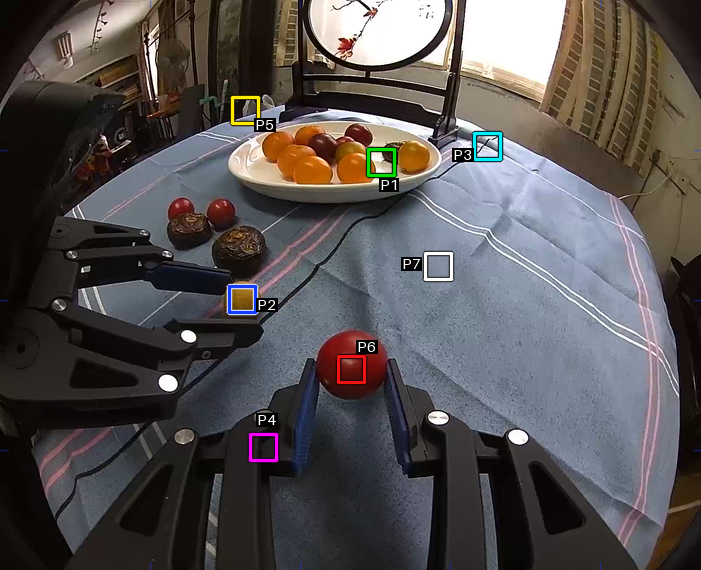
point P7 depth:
7.9 in.
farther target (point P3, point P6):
Point P3.
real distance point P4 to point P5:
59.0 in.
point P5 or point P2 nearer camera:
Point P2.
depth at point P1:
12.3 in.
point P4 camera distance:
2.6 in.
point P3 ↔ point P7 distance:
16.3 in.
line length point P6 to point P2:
3.4 in.
